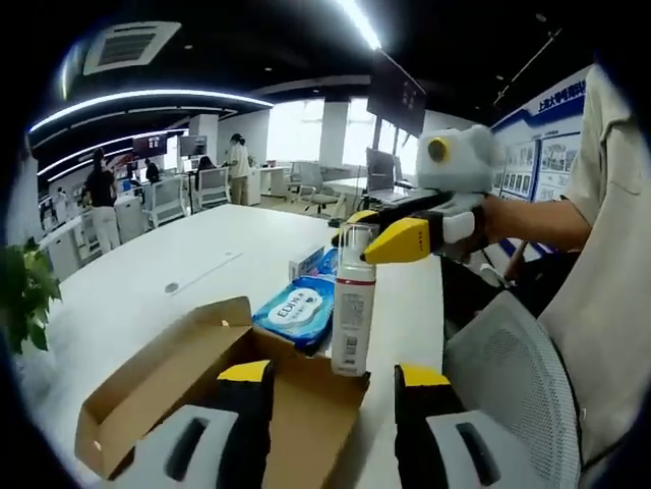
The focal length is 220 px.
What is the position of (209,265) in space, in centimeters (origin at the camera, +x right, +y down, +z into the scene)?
(-35.2, 0.1, 52.3)

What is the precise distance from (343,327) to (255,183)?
4.193 m

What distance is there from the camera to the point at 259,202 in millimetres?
4078

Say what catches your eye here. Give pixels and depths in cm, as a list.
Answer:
- open shoe box (204, 383): 17.1 cm
- bottle (354, 301): 14.3 cm
- table (153, 275): 44.3 cm

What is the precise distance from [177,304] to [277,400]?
0.314 metres

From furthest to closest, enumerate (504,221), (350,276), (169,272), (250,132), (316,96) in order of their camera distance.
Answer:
(250,132) → (316,96) → (169,272) → (504,221) → (350,276)

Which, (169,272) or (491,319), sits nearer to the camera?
(491,319)

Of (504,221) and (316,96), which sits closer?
(504,221)

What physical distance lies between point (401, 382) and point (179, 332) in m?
0.349

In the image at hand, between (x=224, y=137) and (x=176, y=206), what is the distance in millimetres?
4140

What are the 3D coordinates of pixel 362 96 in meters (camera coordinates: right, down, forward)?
(0.572, -3.572, 3.484)

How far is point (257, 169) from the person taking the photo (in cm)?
362.7

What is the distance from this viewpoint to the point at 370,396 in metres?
0.258

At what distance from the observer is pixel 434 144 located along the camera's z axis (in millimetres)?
166

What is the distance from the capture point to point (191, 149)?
99.36 inches

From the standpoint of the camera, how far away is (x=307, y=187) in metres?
2.966

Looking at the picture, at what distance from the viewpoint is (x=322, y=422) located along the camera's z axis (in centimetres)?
21.6

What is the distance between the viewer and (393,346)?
1.135 feet
